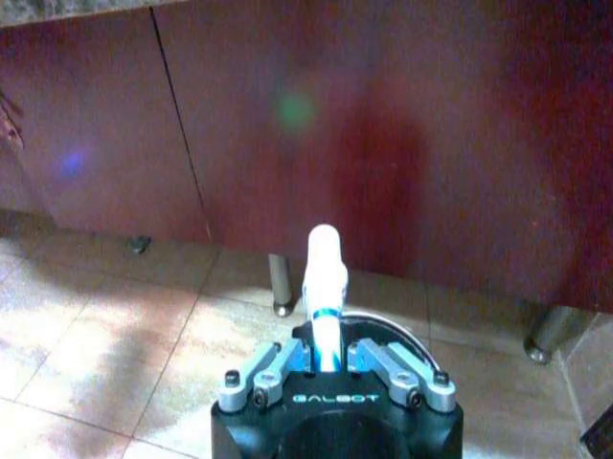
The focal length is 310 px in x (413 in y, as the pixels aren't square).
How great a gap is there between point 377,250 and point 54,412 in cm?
73.0

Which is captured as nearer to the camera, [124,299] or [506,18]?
[506,18]

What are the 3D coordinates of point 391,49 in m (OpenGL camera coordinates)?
(0.106, 0.182, -0.402)

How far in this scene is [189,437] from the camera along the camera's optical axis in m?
0.623

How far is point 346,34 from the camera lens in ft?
1.329

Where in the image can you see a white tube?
(323, 277)

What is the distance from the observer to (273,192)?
1.832 feet

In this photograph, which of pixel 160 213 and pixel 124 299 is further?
pixel 124 299

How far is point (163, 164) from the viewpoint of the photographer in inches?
22.93

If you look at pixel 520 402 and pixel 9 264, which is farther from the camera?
pixel 9 264

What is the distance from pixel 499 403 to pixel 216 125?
0.685 m

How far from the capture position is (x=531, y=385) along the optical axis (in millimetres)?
655

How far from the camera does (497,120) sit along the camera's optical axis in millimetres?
416

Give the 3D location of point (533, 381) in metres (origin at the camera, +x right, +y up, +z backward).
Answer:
(0.481, -0.234, -0.660)

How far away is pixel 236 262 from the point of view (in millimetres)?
890

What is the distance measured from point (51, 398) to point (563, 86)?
101.7 centimetres

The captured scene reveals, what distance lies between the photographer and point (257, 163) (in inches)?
21.10

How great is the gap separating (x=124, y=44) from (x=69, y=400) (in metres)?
0.583
